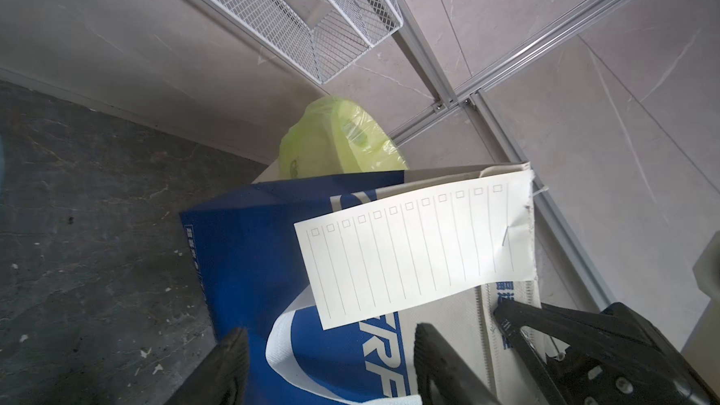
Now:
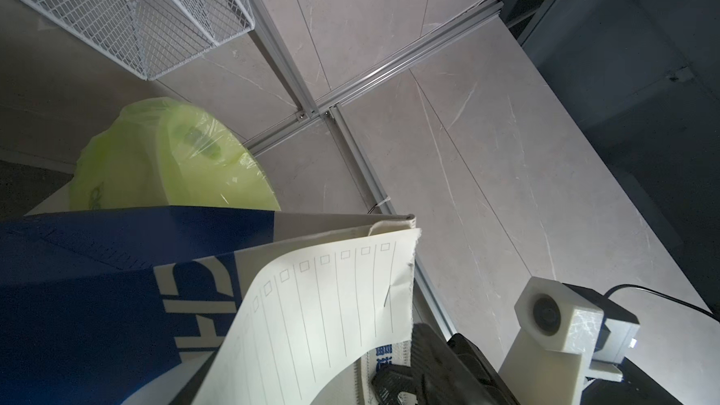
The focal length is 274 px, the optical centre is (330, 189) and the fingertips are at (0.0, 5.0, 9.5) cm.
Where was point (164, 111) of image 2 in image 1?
[334, 103]
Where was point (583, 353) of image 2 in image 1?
out of view
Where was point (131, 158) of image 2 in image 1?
[316, 137]
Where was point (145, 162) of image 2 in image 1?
[325, 138]
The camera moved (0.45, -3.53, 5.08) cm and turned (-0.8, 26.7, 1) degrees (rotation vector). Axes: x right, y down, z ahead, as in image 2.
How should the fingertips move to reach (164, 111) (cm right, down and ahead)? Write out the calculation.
Same point in image 1: (334, 103)
Lens distortion: small
Corrected for the turn = (334, 103) rotated by (0.8, -26.7, -1) degrees = (195, 90)
Shift in x = 195 - 164 = 31 px
Pixels from centre = 195 - 330 = -135 px
Depth = (focal length * move right - pixels from centre * move ahead) / shift = (274 * 0.45 - (-135) * 5.08) / 31 = (123.3 - (-685.8)) / 31 = 809.1 / 31 = 26.1 cm
Right of the camera: about -15.9 cm
Down from the camera: about -7.0 cm
From the fingertips = (right, down, depth) - fingertips = (-15.9, -7.0, 26.1) - (0.0, 5.0, 9.5) = (-15.9, -12.0, 16.6) cm
Would the fingertips close on that exact spot? no
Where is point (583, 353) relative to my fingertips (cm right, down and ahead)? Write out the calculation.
Same point in image 1: out of view, so can't triangulate
Depth by eye: about 14.6 cm
Right of the camera: about 13.5 cm
Down from the camera: about 8.2 cm
From the fingertips = (right, down, depth) - fingertips = (13.5, 8.2, 14.6) - (0.0, 5.0, 9.5) = (13.5, 3.2, 5.1) cm
Would the fingertips close on that exact spot? no
